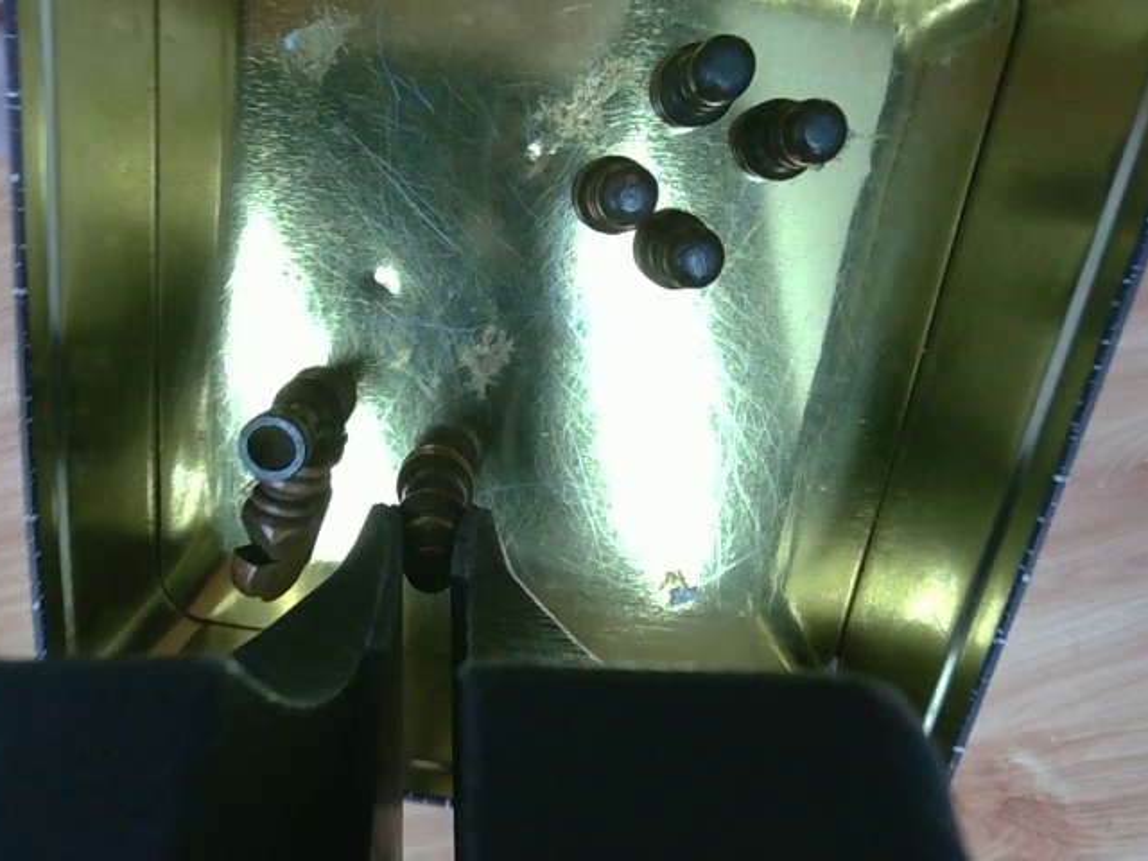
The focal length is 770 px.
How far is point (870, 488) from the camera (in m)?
0.175
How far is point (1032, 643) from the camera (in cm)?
18.9
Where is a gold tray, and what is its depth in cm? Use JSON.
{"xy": [781, 438], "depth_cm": 17.4}
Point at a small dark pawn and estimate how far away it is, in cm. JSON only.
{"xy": [707, 70], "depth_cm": 12.8}
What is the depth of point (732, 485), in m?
0.178
